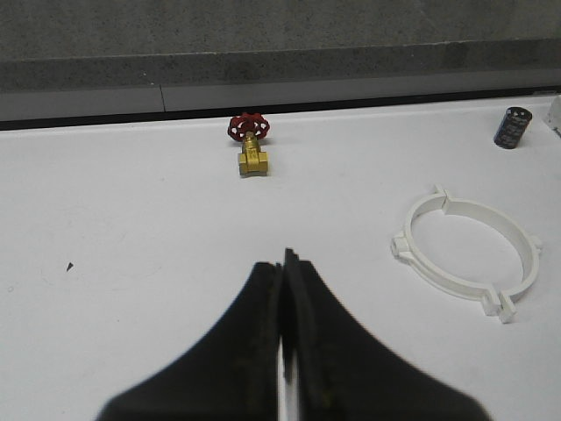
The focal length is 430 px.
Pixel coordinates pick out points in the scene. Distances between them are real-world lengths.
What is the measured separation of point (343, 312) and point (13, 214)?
472mm

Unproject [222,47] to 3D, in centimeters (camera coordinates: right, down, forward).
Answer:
(-7.3, -17.7, 53.3)

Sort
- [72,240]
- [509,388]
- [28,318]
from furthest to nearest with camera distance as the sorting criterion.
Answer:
[72,240] > [28,318] > [509,388]

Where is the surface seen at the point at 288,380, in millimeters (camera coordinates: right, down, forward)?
(2, 44, 101)

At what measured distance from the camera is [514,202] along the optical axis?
1.600 feet

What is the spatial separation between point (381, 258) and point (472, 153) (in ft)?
0.715

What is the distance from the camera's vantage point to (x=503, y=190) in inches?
19.76

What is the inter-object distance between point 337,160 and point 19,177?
0.373 meters

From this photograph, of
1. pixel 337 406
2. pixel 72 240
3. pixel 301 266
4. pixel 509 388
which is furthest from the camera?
pixel 72 240

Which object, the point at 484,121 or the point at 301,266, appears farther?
the point at 484,121

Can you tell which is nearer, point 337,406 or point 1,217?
point 337,406

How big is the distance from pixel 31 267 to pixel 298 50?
1.245 feet

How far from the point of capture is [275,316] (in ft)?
0.303

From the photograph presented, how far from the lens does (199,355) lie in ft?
0.239

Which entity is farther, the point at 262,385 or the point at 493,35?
the point at 493,35

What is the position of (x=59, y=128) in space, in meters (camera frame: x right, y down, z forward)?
(-0.289, -0.081, 0.564)

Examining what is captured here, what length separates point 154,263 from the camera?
1.375 ft

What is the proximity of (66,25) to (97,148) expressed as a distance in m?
0.166

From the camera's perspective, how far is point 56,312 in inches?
14.96

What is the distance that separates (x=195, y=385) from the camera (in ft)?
0.207

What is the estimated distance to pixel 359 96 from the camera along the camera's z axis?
614mm

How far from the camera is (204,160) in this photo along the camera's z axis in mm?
528

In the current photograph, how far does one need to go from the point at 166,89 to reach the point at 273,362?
0.526m
